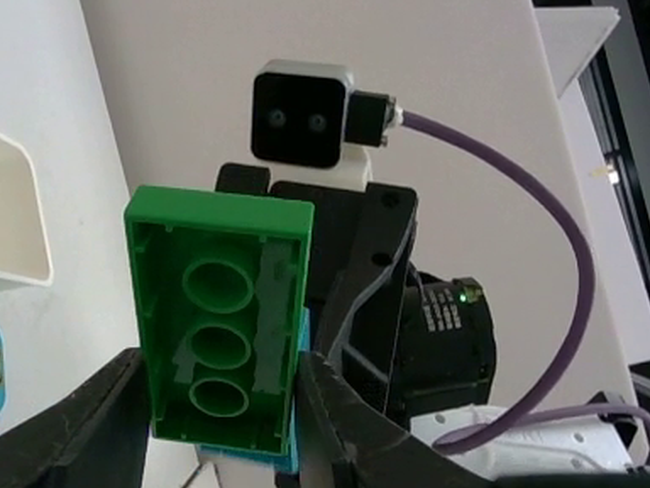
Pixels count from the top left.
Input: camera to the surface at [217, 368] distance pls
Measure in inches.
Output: 5.3 in
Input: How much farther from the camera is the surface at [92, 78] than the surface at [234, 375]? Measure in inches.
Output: 26.0 in
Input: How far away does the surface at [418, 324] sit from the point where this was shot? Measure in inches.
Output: 12.9 in
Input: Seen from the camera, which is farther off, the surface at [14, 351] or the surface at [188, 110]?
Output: The surface at [188, 110]
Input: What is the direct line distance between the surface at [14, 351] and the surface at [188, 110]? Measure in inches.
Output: 19.3 in
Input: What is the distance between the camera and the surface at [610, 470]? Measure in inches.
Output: 16.6 in
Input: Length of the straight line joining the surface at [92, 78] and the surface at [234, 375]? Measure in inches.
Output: 29.4 in
